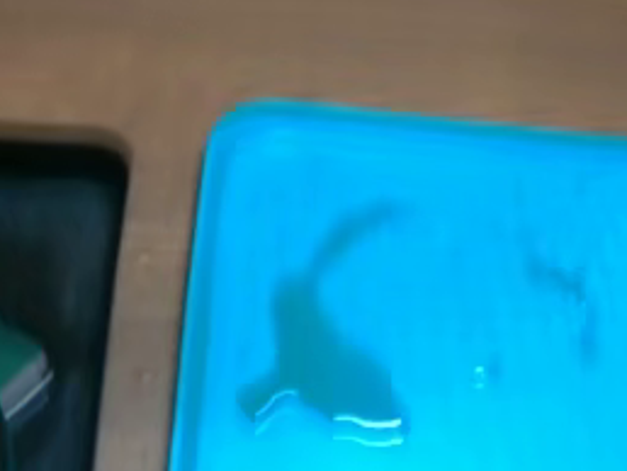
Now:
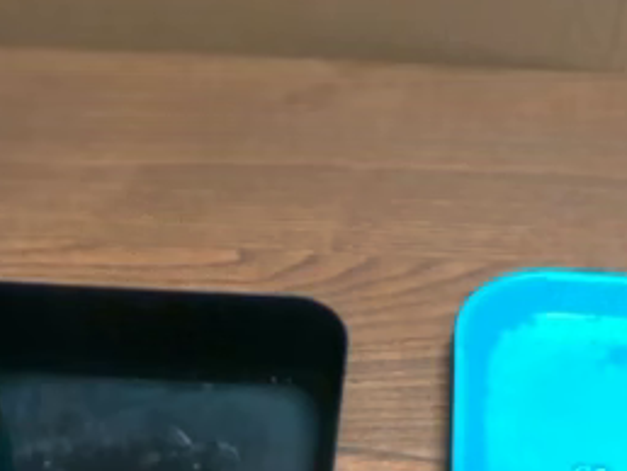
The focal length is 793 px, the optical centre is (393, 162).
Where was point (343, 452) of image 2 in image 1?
[131, 223]
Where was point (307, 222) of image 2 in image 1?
[108, 51]
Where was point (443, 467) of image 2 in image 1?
[193, 231]
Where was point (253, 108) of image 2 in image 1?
out of view
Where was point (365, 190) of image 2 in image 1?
[154, 23]
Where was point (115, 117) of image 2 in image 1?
out of view
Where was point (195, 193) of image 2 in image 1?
[17, 21]
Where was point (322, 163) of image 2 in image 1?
out of view
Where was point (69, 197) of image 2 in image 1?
out of view
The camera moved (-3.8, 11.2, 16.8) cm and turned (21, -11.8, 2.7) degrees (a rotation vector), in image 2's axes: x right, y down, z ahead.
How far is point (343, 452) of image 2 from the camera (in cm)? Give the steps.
In image 1: (131, 223)
Lens distortion: small
Without the rotation = (131, 223) rotated by (-21, 11.8, -2.7) degrees = (298, 538)
Parallax in y = 538 − 452 = 86 px
Pixels from centre = 538 − 162 = 376 px
Depth = (focal length × move down − pixels from centre × move ahead) ÷ parallax = (793 × 11.2 − 376 × 16.8) ÷ 86 = (8881.6 − 6316.8) ÷ 86 = 2564.8 ÷ 86 = 29.8 cm
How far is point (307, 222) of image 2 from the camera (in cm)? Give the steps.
In image 1: (108, 51)
Lens distortion: small
Without the rotation = (108, 51) rotated by (-21, 11.8, -2.7) degrees = (282, 354)
Parallax in y = 354 − 222 = 132 px
Pixels from centre = 354 − 162 = 192 px
Depth = (focal length × move down − pixels from centre × move ahead) ÷ parallax = (793 × 11.2 − 192 × 16.8) ÷ 132 = (8881.6 − 3225.6) ÷ 132 = 5656 ÷ 132 = 42.8 cm
